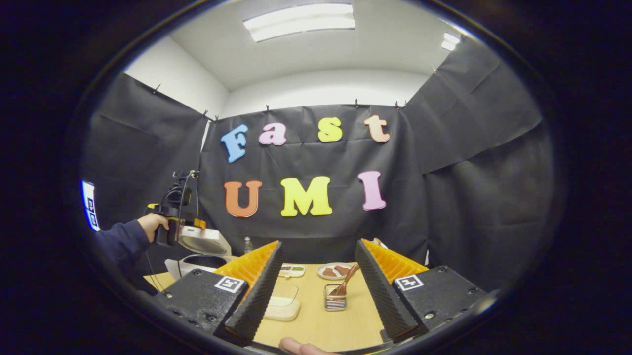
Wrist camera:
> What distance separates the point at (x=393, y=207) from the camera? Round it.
Approx. 40 inches
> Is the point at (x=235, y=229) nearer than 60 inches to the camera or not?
Yes
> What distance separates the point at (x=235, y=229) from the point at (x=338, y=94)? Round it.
Approx. 78 inches
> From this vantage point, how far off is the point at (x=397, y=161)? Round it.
Approx. 44 inches
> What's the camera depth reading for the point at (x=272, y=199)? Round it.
Approx. 43 inches
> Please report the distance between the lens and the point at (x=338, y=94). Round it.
Approx. 68 inches
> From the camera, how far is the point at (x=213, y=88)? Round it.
Approx. 62 inches
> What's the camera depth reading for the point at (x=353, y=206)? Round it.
Approx. 41 inches
